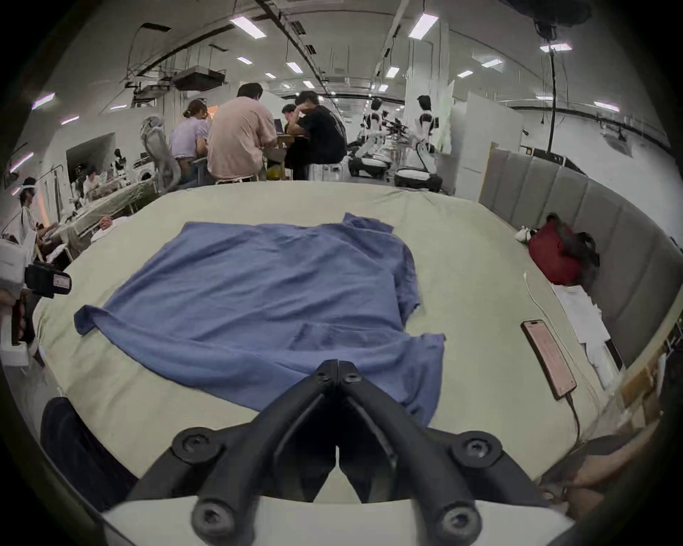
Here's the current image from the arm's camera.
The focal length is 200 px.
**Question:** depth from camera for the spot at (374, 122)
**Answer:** 2.55 meters

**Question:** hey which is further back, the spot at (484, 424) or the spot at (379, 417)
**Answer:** the spot at (484, 424)

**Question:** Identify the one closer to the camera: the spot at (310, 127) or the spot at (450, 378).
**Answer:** the spot at (450, 378)

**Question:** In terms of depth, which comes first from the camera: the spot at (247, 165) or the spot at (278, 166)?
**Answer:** the spot at (247, 165)

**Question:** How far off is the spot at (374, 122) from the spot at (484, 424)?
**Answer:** 3.50 meters

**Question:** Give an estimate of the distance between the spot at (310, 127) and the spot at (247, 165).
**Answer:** 0.67 meters

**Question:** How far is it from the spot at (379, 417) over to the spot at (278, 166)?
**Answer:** 1.98 meters

